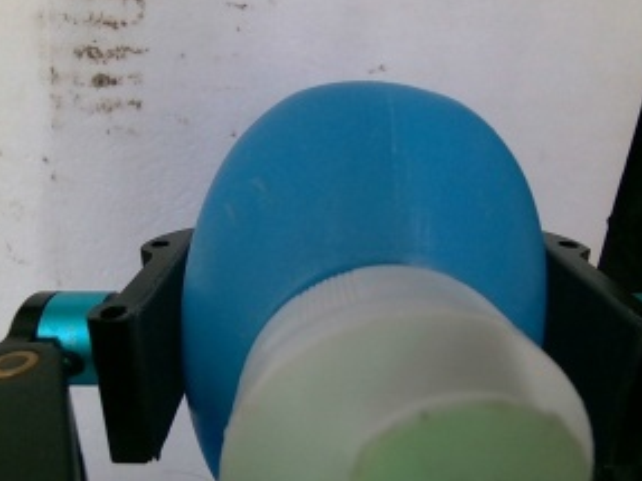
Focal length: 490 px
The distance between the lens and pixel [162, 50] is 207 mm.
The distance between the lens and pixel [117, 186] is 220 mm.
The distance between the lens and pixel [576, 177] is 227 mm.
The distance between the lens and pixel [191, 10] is 204 mm.
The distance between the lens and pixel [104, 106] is 211 mm.
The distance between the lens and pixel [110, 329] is 73 mm.
